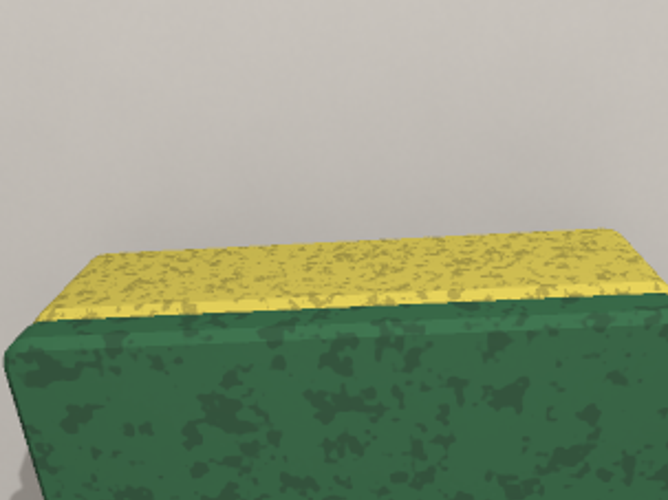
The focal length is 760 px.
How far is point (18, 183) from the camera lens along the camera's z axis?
0.096m

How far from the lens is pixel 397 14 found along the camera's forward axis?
0.088 meters

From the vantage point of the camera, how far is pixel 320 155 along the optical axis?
93 mm

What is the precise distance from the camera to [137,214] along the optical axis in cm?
9.7

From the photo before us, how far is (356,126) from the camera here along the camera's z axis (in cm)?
9.2

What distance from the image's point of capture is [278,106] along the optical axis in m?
0.092

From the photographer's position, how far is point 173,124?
9.3 centimetres

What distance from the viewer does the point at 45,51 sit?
91 millimetres
